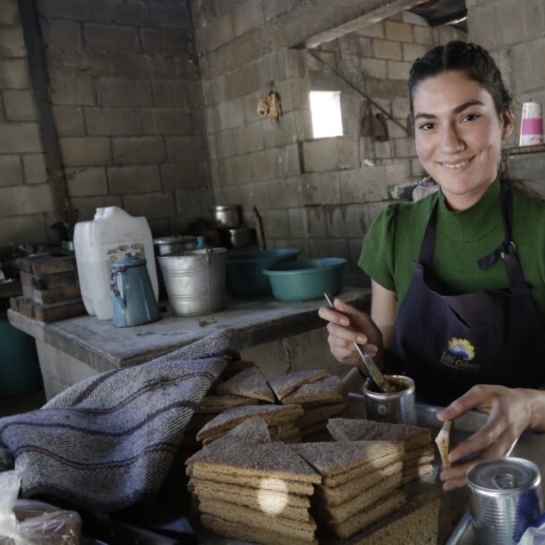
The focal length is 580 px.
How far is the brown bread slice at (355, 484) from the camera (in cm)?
87.5
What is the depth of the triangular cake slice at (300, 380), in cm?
128.1
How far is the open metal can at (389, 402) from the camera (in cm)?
114.3
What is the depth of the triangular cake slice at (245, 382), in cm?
126.2
